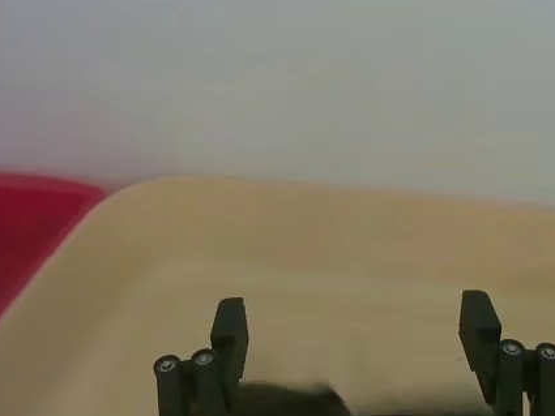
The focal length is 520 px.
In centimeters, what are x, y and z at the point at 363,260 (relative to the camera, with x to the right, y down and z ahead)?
(5.9, 3.6, 34.7)

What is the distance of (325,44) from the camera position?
0.290m

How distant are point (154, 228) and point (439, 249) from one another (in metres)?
0.191

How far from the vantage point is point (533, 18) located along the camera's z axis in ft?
0.790

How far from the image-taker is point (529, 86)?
0.266 metres

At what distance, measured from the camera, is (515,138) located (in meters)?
0.290

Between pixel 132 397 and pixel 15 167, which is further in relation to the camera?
pixel 15 167

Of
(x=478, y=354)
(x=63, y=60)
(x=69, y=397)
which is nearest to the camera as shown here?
(x=478, y=354)

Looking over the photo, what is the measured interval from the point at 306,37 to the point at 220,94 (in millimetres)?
76

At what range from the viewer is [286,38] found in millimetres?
295

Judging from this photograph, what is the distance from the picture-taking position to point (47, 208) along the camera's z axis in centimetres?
39.7

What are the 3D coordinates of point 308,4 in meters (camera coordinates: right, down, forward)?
(0.017, -0.111, 0.277)

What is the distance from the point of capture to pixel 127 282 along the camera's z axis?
346mm

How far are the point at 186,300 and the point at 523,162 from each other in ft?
0.769

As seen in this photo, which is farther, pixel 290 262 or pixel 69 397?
pixel 290 262

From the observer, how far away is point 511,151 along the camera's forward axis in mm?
296

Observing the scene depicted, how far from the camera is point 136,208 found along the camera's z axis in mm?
342

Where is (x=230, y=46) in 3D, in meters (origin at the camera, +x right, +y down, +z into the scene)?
(-0.028, -0.098, 0.311)

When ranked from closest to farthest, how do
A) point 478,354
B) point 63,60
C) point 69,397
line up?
1. point 478,354
2. point 69,397
3. point 63,60

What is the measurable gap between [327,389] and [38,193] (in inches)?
9.84

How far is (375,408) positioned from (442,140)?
0.537 feet

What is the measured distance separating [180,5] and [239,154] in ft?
0.354
